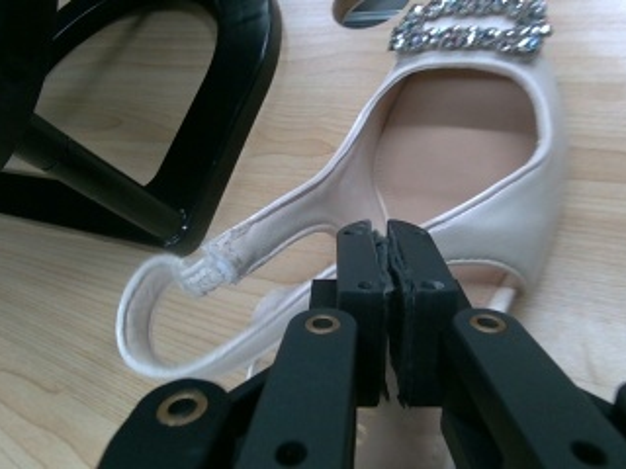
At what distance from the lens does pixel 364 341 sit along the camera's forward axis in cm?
7.9

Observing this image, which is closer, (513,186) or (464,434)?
(464,434)

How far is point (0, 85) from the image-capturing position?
0.14 meters

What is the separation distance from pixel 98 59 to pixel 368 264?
0.34 m

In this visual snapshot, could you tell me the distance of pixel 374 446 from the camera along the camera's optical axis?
0.15m

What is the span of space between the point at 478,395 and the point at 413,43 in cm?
13.8

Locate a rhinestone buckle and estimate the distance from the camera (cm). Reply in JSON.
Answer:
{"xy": [470, 26], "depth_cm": 15.3}

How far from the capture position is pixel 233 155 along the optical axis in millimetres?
231

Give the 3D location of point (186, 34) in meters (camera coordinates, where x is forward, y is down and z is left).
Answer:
(0.306, -0.142, 0.088)

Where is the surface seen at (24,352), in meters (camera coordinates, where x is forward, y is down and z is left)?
(0.239, 0.064, 0.154)

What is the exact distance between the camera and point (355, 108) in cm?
21.6

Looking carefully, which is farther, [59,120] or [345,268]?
[59,120]

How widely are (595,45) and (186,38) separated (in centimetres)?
25.3

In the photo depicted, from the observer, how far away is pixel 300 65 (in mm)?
245

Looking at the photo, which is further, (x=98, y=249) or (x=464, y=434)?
(x=98, y=249)

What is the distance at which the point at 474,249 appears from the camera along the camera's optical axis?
0.421 ft

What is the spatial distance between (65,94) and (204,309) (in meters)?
0.24

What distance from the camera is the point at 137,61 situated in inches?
12.45
